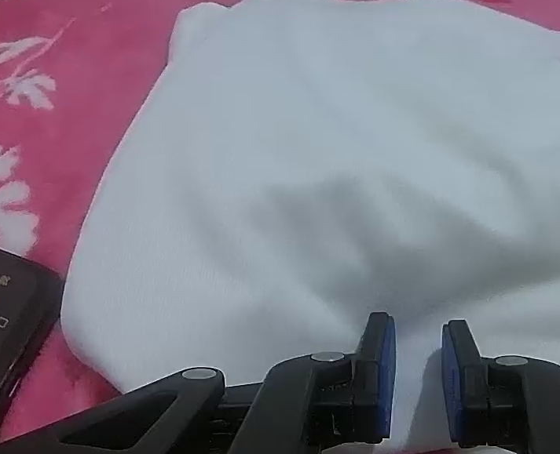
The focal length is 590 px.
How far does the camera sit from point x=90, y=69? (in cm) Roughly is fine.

26 cm.

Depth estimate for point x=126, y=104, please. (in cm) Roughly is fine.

24 cm.

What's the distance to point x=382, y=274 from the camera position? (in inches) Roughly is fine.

6 in.

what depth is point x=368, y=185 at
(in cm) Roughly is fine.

16 cm.

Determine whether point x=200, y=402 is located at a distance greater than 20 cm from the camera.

No.

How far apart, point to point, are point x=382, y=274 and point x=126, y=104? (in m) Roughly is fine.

0.14 m.

